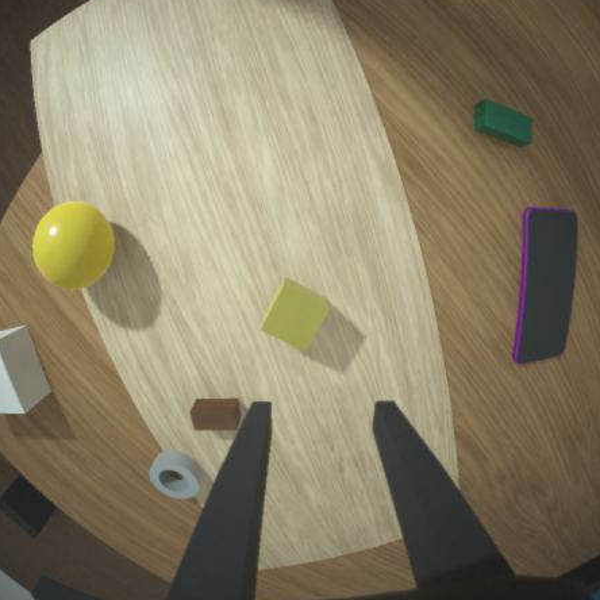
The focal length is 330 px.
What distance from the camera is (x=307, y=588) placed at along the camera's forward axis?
1.212 feet

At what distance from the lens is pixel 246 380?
10.82 inches

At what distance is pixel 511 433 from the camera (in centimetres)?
30.4

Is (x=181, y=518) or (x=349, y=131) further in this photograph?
(x=181, y=518)

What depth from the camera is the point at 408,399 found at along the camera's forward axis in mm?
283

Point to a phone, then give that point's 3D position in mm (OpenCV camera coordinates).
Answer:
[545,284], at (229, -14, 254)

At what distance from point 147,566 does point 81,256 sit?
0.47m

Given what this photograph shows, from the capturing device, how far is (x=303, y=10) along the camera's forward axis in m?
0.20

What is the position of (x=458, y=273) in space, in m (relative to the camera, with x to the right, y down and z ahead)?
(0.133, -0.022, 0.258)

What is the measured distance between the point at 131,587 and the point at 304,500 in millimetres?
2364

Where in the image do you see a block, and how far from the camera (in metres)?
(295, 314), 0.225 metres

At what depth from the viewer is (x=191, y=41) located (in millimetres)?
204

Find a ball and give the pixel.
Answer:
(73, 245)

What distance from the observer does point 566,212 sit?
0.24 meters

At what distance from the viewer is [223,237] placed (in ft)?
0.81

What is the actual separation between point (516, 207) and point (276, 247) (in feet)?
0.70

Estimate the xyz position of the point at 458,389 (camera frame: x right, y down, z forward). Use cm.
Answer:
(15.1, 8.6, 28.6)

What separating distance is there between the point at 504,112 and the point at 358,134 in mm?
128

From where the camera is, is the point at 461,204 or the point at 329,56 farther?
the point at 461,204

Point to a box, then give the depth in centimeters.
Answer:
(0, 372), 22.1 centimeters

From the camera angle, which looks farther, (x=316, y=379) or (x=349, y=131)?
(x=316, y=379)
